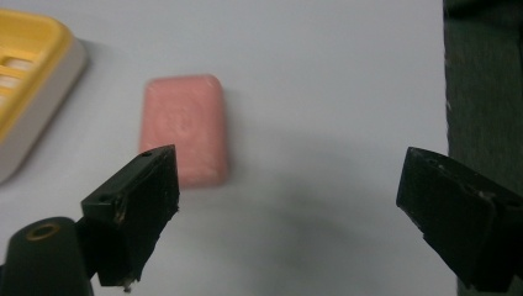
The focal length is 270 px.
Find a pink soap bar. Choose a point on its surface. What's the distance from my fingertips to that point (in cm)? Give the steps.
Where the fingertips would meet: at (282, 163), depth ≈ 11.2 cm
Pink soap bar: at (184, 117), depth ≈ 17.0 cm
Ahead = object depth − fingertip depth = 17.0 − 11.2 = 5.8 cm
Right of the fingertips ≈ -5.8 cm
Down from the fingertips ≈ -2.6 cm
Straight-line distance = √(ahead² + right² + down²) = √(5.8² + (-5.8)² + (-2.6)²) = 8.6 cm
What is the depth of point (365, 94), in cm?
21.4
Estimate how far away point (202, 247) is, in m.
0.166
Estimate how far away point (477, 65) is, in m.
0.958
